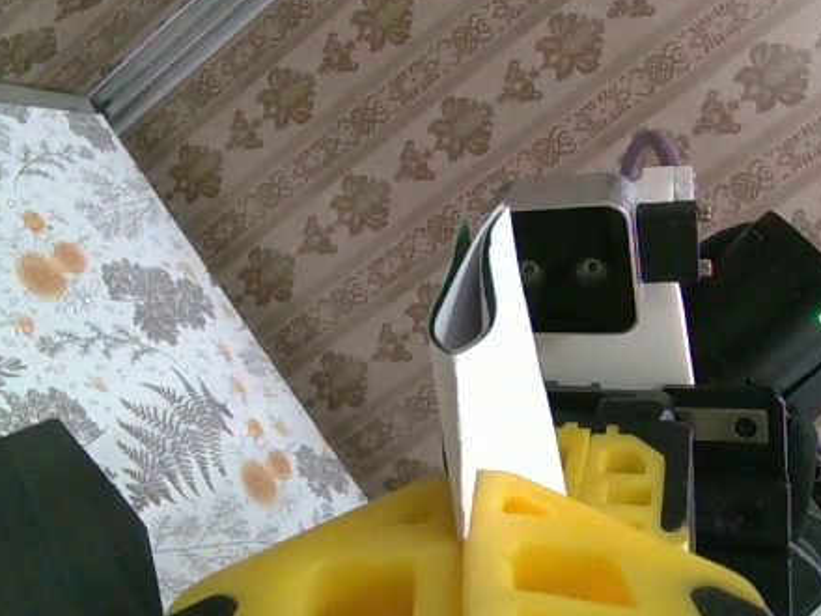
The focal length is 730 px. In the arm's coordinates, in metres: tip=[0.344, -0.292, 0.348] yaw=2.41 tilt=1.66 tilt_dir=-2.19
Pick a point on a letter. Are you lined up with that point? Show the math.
Letter: at (489, 355)
Where the gripper would land, going straight down: (462, 509)
Offset right in the image ≈ -0.012 m (measured parallel to the ground, though from here the point appears right of the landing spot)
Offset up in the image ≈ 0.005 m
Image right, in the arm's axes = (cos(yaw), sin(yaw)) = (cos(2.41), sin(2.41)) = (-0.744, 0.668)
Image up, in the arm's axes = (-sin(yaw), cos(yaw)) = (-0.668, -0.744)
Move = offset right × image right + offset up × image up = -0.012 × (-0.744, 0.668) + 0.005 × (-0.668, -0.744) = (0.006, -0.012) m
Target = tip + move = (0.344, -0.292) + (0.006, -0.012) = (0.350, -0.304) m
Length of the move = √(0.006² + (-0.012)²) = 0.013 m
Lined up (within 0.02 m)? 0.013 < 0.02, so yes
